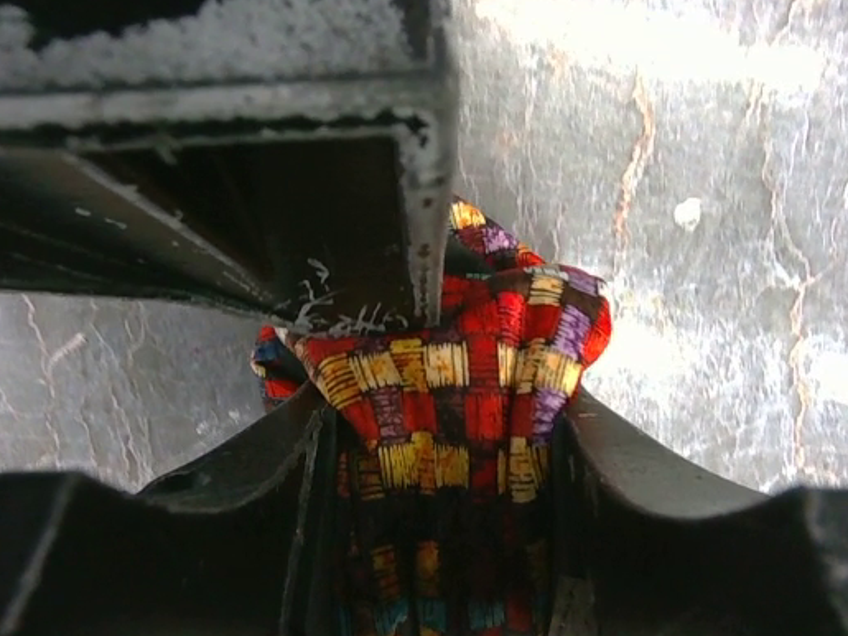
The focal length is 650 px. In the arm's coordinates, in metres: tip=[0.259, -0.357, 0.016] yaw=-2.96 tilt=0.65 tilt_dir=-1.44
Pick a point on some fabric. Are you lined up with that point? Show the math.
Fabric: at (451, 406)
Where the gripper would land if lowered vertically: (448, 358)
Offset right in the picture ≈ 0.000 m
Offset up in the picture ≈ 0.007 m (as if seen from straight overhead; perspective puts the point's pixel below the landing spot)
Picture right, in the arm's axes = (cos(yaw), sin(yaw)) = (cos(-2.96), sin(-2.96)) = (-0.984, -0.181)
Picture up, in the arm's axes = (-sin(yaw), cos(yaw)) = (0.181, -0.984)
Move = offset right × picture right + offset up × picture up = 0.000 × (-0.984, -0.181) + 0.007 × (0.181, -0.984) = (0.001, -0.007) m
Goal = tip + move = (0.259, -0.357) + (0.001, -0.007) = (0.260, -0.364) m
Distance to move = √(0.001² + (-0.007)²) = 0.007 m
Lined up (within 0.02 m)? 0.007 < 0.02, so yes
